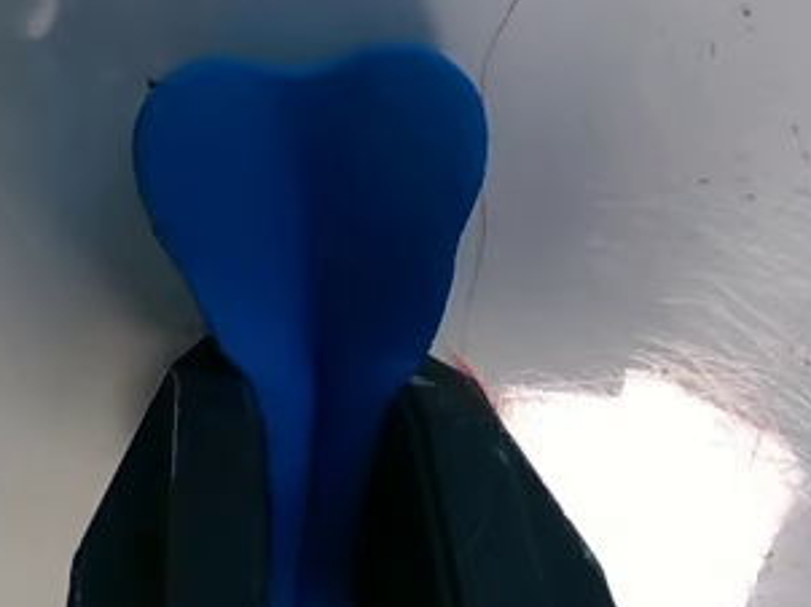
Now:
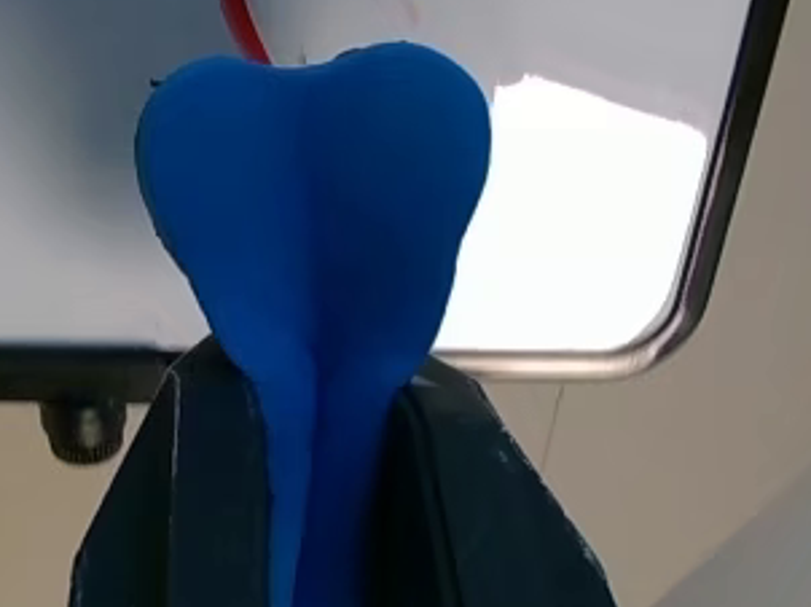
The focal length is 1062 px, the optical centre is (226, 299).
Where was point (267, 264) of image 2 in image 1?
moved
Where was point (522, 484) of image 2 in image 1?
on the gripper
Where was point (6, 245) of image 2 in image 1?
out of view
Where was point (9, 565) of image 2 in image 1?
out of view
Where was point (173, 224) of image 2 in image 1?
on the gripper
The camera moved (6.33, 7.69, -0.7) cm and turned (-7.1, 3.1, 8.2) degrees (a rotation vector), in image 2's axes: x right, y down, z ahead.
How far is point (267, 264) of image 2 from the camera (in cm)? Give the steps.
In image 1: it moved, so can't triangulate
Depth ~ 10.7 cm
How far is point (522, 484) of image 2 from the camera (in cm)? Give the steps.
In image 1: it moves with the camera, so can't triangulate
Depth ~ 9.7 cm
